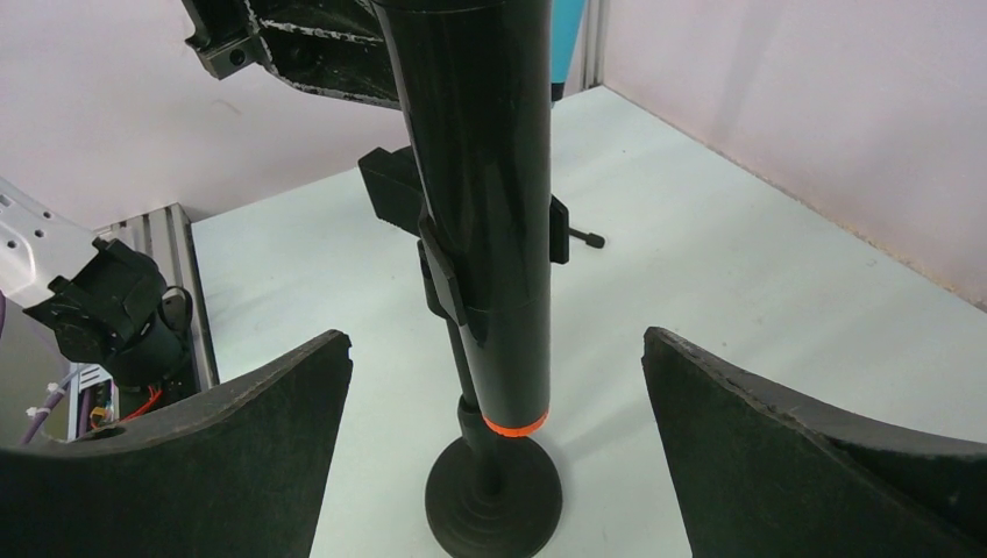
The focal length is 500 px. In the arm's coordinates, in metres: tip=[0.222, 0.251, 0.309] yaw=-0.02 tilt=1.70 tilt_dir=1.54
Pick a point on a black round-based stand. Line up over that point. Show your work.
Black round-based stand: at (491, 522)
Spot straight below the gripper: (495, 338)
Offset right in the picture ≈ -0.021 m
Offset up in the picture ≈ 0.054 m (as if seen from straight overhead; perspective puts the point's pixel below the landing spot)
Picture right, in the arm's axes = (cos(yaw), sin(yaw)) = (cos(-0.02), sin(-0.02)) = (1.000, -0.020)
Picture up, in the arm's axes = (-sin(yaw), cos(yaw)) = (0.020, 1.000)
Move = offset right * picture right + offset up * picture up = -0.021 * (1.000, -0.020) + 0.054 * (0.020, 1.000) = (-0.020, 0.054) m
Target = tip + move = (0.222, 0.251) + (-0.020, 0.054) = (0.202, 0.305) m
Distance to move = sqrt((-0.020)^2 + 0.054^2) = 0.058 m
Lined up before moving (within 0.02 m)? 0.058 >= 0.02, so no
